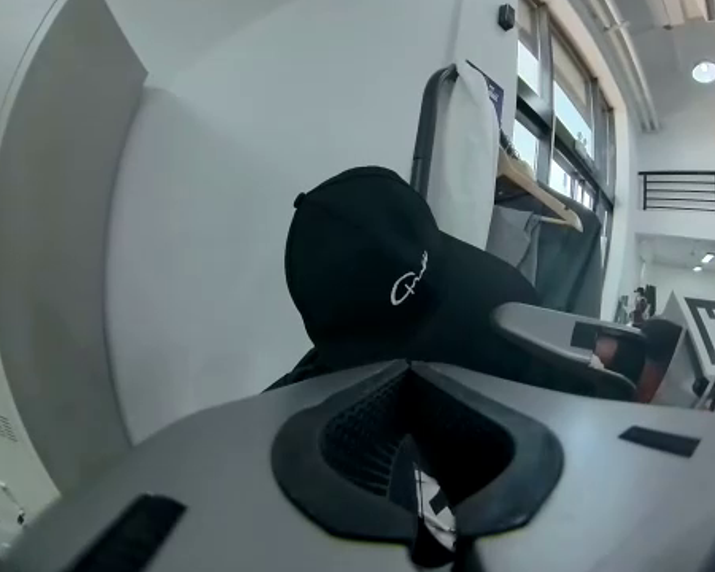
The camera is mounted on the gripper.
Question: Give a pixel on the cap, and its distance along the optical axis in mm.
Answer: [374, 262], 173 millimetres

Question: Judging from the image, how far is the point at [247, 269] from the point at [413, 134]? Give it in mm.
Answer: 759

